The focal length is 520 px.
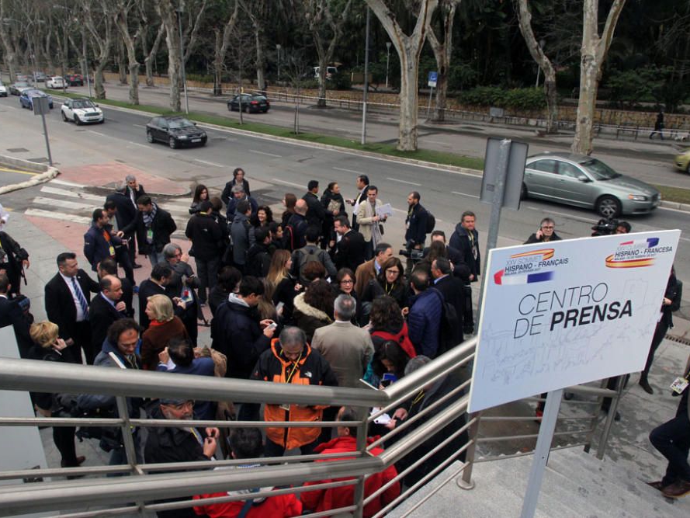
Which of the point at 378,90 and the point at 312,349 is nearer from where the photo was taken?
the point at 312,349

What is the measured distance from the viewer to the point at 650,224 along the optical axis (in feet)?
48.2

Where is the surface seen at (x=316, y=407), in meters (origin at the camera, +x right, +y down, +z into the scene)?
(-0.22, 1.16, 4.06)

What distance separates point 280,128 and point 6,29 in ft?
171

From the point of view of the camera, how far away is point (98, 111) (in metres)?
31.9

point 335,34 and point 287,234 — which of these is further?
point 335,34

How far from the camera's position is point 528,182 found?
16675mm

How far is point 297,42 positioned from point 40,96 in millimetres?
41175

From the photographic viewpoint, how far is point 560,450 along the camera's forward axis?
15.1 feet

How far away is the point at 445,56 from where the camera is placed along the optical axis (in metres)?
35.0

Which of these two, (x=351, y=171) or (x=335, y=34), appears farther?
(x=335, y=34)

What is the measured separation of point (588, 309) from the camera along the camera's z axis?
8.49 ft

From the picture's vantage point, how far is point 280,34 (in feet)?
177

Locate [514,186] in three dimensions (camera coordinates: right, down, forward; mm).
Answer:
(1584, -673, 4812)

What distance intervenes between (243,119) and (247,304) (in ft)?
107

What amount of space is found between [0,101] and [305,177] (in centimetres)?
4031

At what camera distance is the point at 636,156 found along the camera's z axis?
26.3 m

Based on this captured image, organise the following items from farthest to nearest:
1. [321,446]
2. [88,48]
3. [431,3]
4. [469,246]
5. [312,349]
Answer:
[88,48]
[431,3]
[469,246]
[312,349]
[321,446]

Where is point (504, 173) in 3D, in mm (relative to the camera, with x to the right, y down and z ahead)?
(1481, -794, 4805)

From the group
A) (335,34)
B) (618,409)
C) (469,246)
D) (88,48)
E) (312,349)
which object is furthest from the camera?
(88,48)

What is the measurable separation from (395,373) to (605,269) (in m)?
2.41

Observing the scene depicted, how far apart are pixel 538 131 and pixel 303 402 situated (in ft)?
115

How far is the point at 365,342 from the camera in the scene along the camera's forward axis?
480 cm
